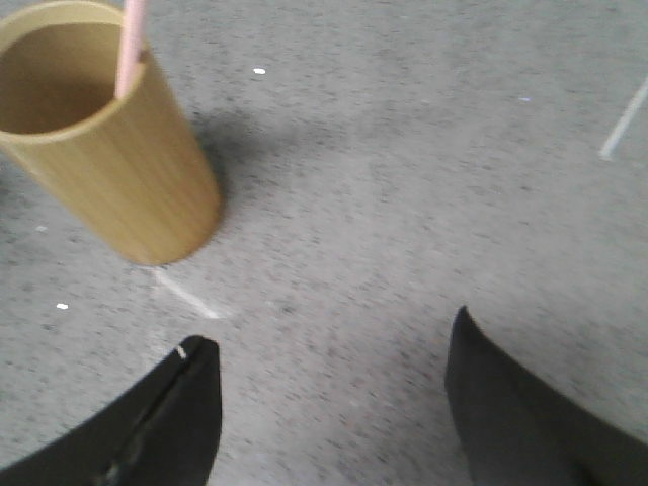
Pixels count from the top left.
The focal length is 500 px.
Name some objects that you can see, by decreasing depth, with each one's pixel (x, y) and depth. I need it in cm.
1. bamboo cup: [132, 167]; 23.1 cm
2. pink stick: [132, 31]; 20.2 cm

